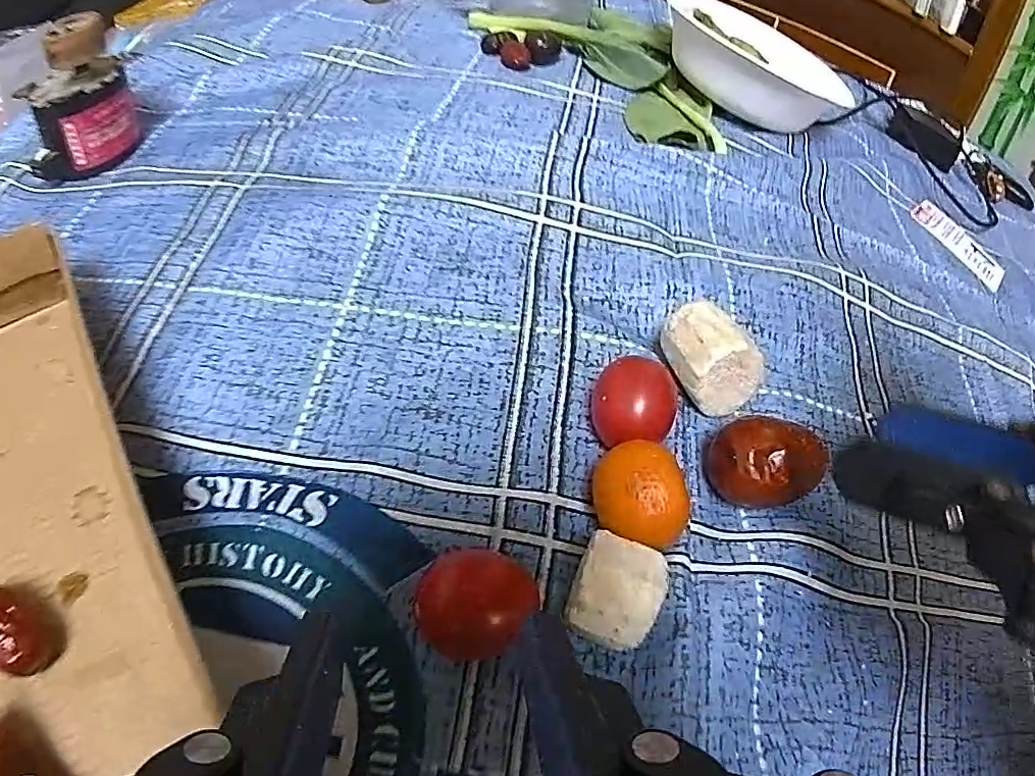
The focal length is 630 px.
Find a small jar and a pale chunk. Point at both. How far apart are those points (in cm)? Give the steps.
Small jar: pixel (87, 120), depth ≈ 25.8 cm
Pale chunk: pixel (617, 591), depth ≈ 15.4 cm
Difference across the image ≈ 31.3 cm
Depth difference = 25.8 - 15.4 = 10.4 cm
Total distance = sqrt(difference across the image^2 + depth difference^2) = sqrt(31.3^2 + 10.4^2) = 33.0 cm
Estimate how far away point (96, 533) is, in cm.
17.6
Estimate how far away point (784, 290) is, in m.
0.252
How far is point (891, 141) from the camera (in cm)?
38.0
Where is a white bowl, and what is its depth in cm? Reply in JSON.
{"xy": [753, 64], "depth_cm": 28.6}
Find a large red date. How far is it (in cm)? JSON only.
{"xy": [765, 462], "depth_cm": 17.9}
